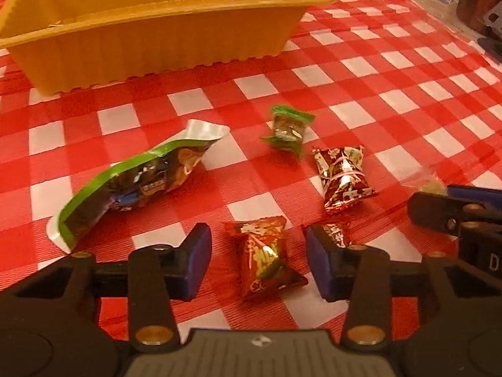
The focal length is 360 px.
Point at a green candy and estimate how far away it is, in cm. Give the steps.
Pixel: (287, 130)
Edge pixels: (269, 123), (304, 135)
Apparent span = √((304 - 269)² + (135 - 123)²) = 37 px
Physical span ≈ 2.4 cm
Distance = focal length · physical span / apparent span = 360 · 2.4 / 37 = 23.4 cm
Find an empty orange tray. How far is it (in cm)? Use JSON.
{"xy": [154, 50], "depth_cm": 26.8}
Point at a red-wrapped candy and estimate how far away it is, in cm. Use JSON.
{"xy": [265, 259], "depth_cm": 15.8}
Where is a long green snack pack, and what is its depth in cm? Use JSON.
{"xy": [134, 183], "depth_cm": 17.9}
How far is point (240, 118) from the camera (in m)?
0.263
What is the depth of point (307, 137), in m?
0.256
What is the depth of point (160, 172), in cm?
19.0
